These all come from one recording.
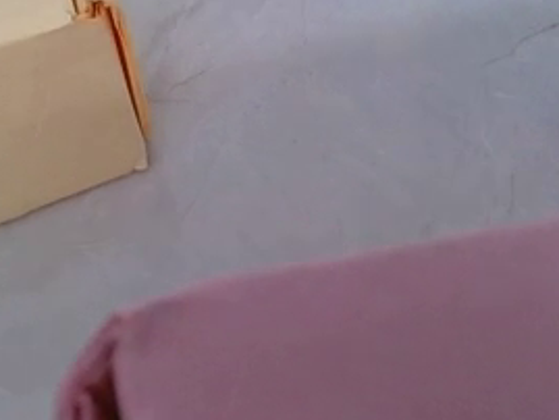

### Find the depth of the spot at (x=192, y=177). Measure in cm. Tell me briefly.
Estimated at 15.1cm.

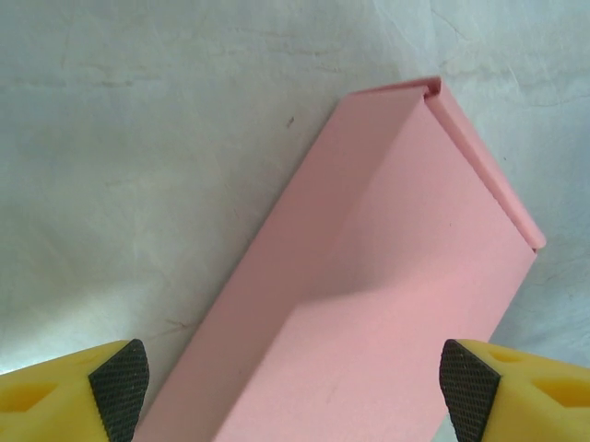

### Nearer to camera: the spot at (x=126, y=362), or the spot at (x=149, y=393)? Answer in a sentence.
The spot at (x=126, y=362) sits closer.

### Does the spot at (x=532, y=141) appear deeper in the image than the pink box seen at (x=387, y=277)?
yes

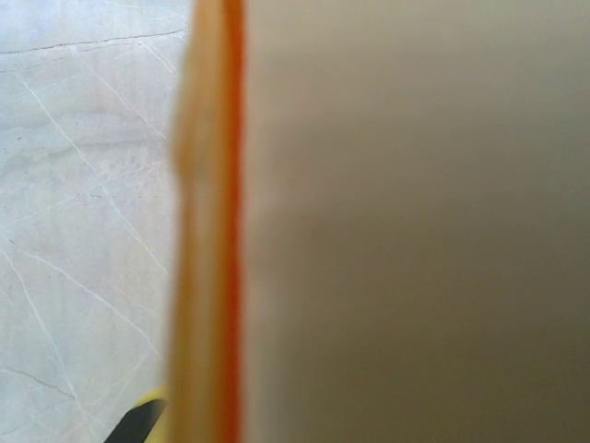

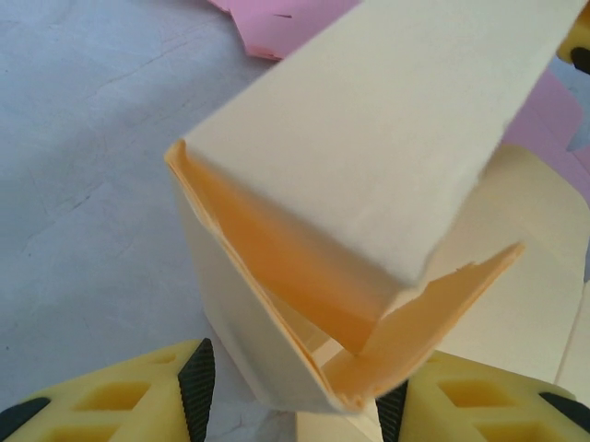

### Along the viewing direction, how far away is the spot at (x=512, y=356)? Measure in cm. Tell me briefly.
Depth: 17.2cm.

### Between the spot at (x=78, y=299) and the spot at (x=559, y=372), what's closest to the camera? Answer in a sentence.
Pretty sure it's the spot at (x=78, y=299).

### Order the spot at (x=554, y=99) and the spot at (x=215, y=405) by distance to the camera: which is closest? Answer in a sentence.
The spot at (x=215, y=405) is in front.

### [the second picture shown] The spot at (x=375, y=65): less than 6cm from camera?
no

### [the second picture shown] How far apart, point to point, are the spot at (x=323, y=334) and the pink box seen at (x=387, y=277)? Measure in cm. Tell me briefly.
Around 2.7cm.

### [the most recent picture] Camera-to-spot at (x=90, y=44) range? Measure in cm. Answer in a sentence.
It's roughly 18.1cm from the lens.

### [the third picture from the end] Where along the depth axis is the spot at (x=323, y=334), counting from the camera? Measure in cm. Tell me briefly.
Roughly 10.3cm from the viewpoint.

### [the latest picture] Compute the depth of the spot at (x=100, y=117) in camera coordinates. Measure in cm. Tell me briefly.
About 16.6cm.

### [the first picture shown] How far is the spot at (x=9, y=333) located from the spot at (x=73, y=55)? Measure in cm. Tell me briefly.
Approximately 5.1cm.

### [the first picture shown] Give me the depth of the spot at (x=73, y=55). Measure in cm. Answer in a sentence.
I'd estimate 12.1cm.

